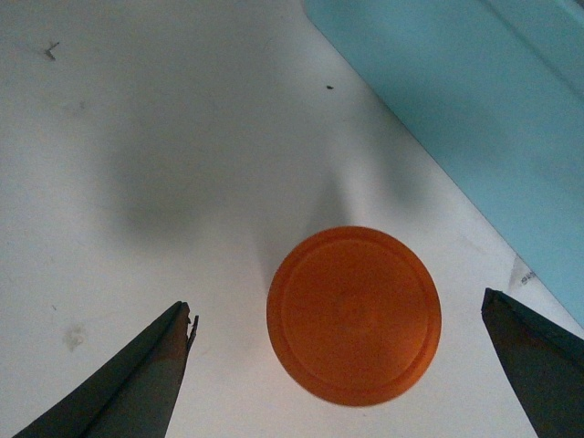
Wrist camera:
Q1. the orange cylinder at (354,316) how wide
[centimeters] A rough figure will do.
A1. about 4 cm

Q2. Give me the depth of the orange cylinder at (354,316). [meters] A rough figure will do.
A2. about 0.09 m

